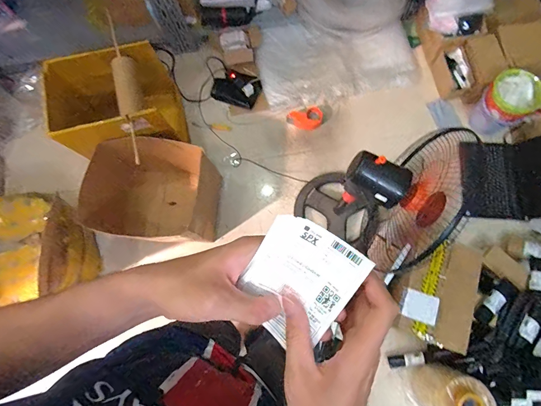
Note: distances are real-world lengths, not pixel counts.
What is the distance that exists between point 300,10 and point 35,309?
1817 mm

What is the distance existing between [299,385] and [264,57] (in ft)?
5.804

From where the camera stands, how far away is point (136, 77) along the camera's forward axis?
1489 millimetres

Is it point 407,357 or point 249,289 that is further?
point 407,357

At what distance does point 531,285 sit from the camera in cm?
131.6

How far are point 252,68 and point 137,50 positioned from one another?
0.587 m

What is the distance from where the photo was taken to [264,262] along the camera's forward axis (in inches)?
11.75

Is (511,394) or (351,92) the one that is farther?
(351,92)

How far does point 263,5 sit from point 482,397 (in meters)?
1.937

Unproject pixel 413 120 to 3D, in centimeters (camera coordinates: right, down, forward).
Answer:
(74.6, -43.1, 168.3)

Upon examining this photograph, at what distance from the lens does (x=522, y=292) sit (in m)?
1.319

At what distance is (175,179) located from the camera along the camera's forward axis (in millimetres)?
1533

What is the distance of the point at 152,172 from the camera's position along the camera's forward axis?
147.9 centimetres

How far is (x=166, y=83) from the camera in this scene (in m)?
1.631

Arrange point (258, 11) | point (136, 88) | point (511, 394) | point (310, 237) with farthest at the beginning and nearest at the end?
point (258, 11) > point (136, 88) > point (511, 394) > point (310, 237)

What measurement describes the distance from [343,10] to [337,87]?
0.381 m

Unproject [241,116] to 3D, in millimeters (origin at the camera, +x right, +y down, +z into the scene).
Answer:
(-145, -453, 1736)

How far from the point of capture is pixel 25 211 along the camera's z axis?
1424 millimetres

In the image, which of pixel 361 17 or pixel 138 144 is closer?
pixel 138 144

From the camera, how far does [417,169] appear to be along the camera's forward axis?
1017 mm

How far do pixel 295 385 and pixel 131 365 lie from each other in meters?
0.329

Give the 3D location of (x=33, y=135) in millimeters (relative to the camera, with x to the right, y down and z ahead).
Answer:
(-1187, -341, 1756)

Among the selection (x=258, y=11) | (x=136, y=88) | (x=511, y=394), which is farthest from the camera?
(x=258, y=11)
